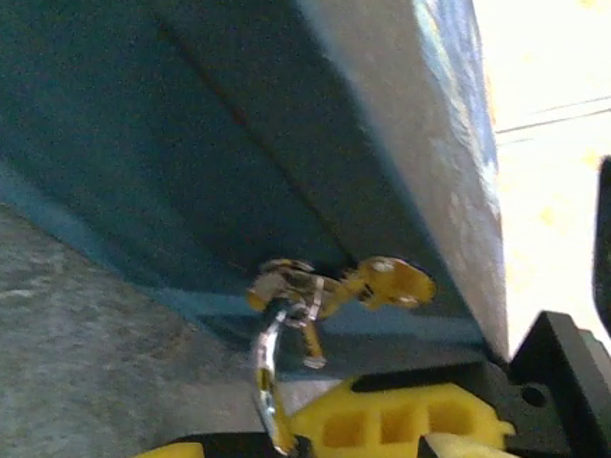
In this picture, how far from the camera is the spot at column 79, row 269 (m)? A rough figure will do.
0.12
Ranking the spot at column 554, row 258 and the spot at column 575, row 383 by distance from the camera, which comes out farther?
spot at column 554, row 258
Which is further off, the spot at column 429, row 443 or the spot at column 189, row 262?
spot at column 189, row 262
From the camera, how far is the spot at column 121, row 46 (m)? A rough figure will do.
0.06
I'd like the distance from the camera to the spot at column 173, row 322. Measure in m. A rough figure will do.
0.14
